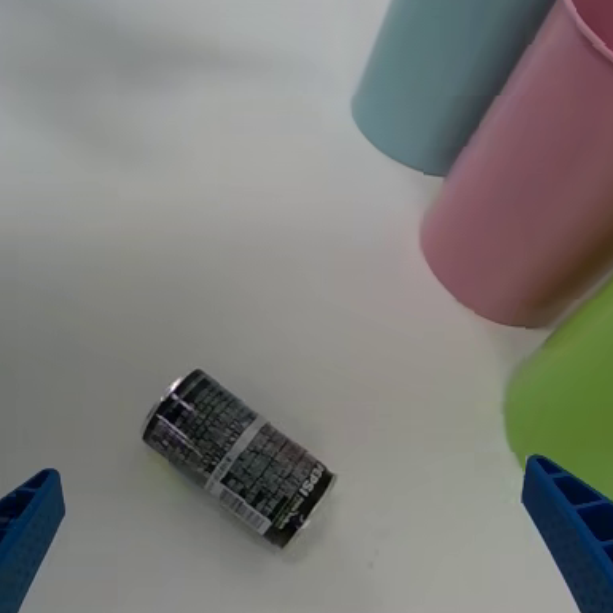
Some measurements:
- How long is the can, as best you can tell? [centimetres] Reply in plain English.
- It's about 10.3 cm long.
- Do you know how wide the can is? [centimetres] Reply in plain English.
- Just about 4.9 cm.
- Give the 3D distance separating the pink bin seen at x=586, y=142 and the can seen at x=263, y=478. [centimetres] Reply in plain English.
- My estimate is 28.6 cm.
